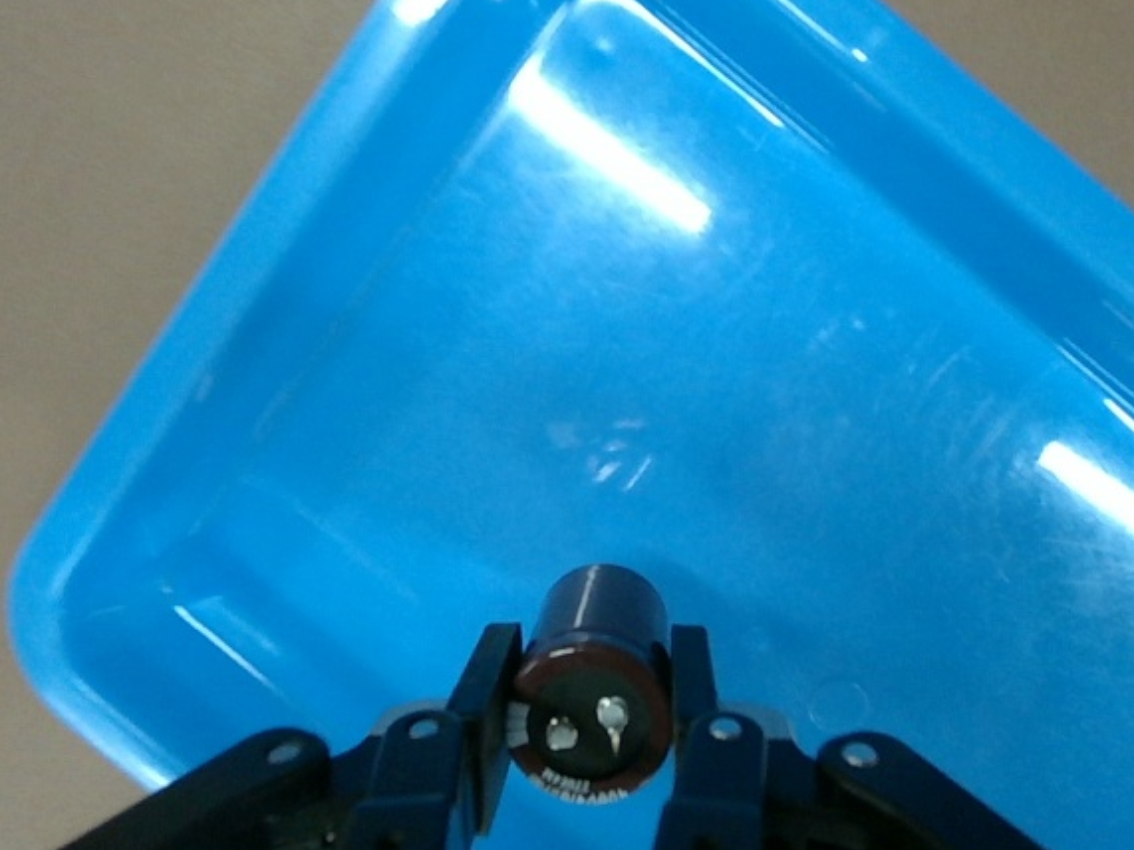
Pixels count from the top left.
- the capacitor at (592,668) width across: 1.1 inches
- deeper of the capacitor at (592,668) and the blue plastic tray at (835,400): the blue plastic tray
